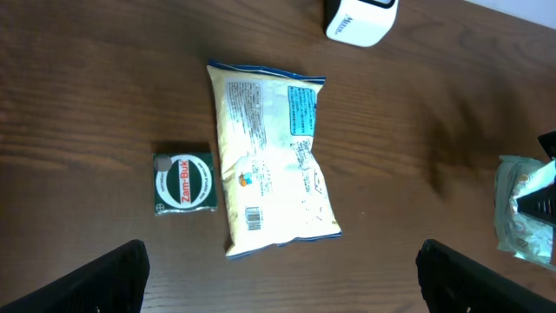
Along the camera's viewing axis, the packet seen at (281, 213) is 302 millimeters out.
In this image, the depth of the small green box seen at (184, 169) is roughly 295 millimeters.
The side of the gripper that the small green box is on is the left.
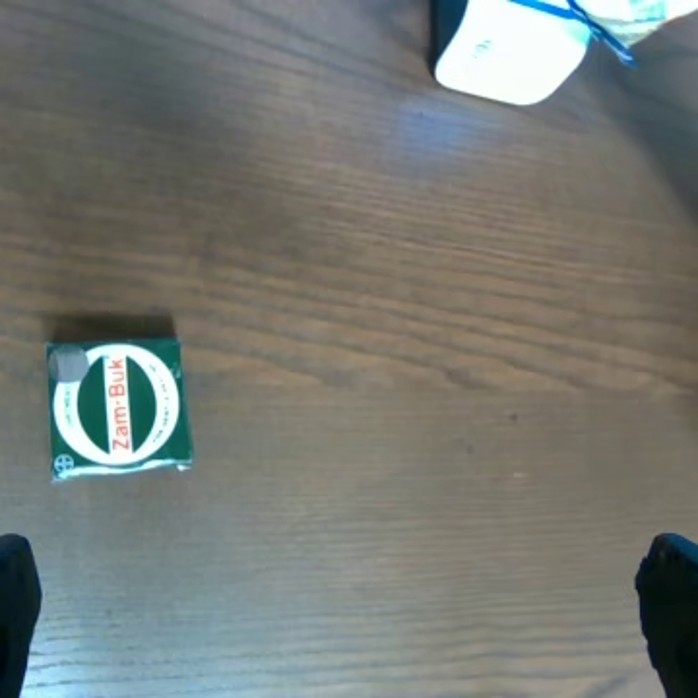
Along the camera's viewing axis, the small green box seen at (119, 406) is 294 millimeters out.
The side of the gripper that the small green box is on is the left.
